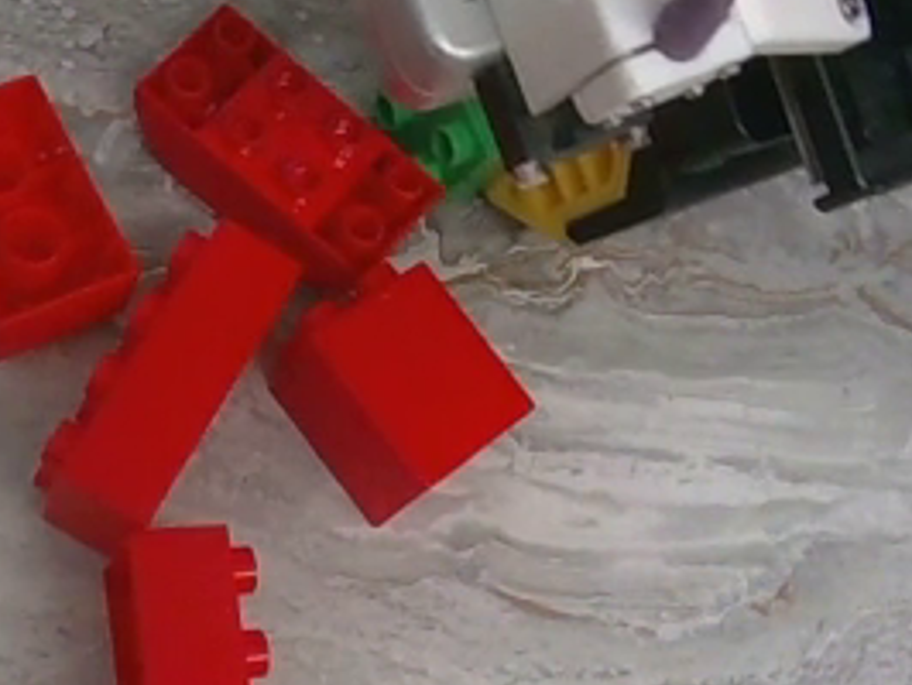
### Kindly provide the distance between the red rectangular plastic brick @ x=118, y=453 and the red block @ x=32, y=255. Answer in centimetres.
About 4.8 centimetres.

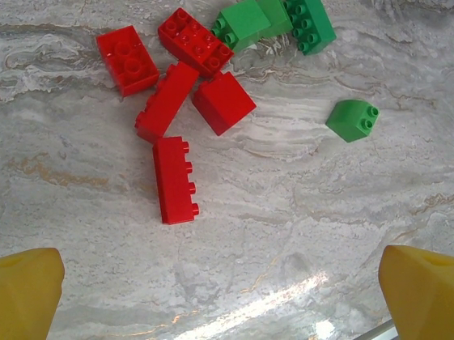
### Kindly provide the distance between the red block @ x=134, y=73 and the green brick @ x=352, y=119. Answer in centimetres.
About 20.4 centimetres.

